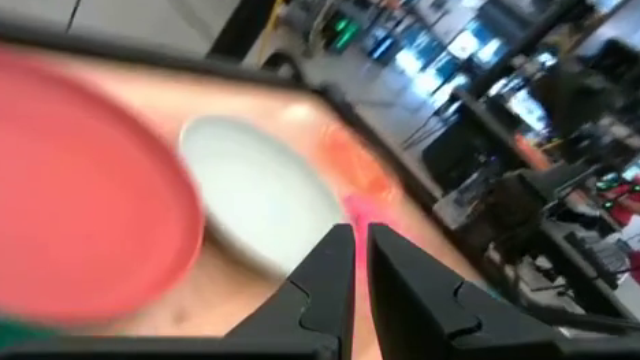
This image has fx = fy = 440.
1. Does the salmon pink plate at (40,219) lie on the left-hand or right-hand side of the gripper? Answer in a sentence.
To grasp the salmon pink plate at (40,219), the jaws have to slide left.
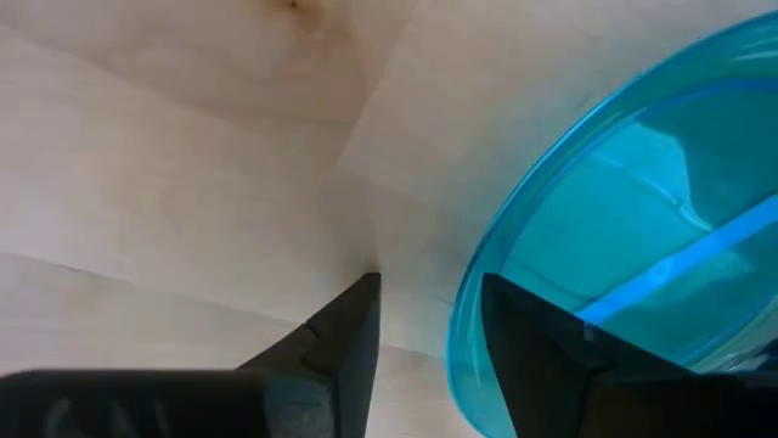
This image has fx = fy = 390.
2. Does the translucent blue plate at (633,232) lie on the left-hand or right-hand side of the gripper? Answer in a sentence.
To grasp the translucent blue plate at (633,232), the jaws have to slide right.
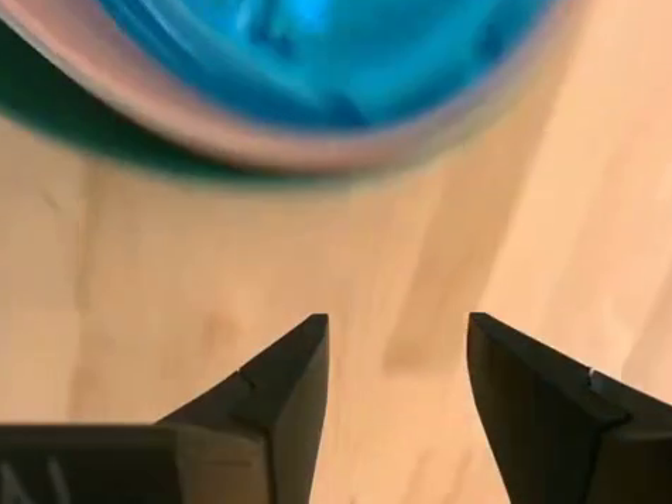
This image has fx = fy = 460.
3. Does the translucent blue plate at (267,40) lie on the left-hand or right-hand side of the gripper? Answer in a sentence.
To grasp the translucent blue plate at (267,40), the jaws have to slide left.
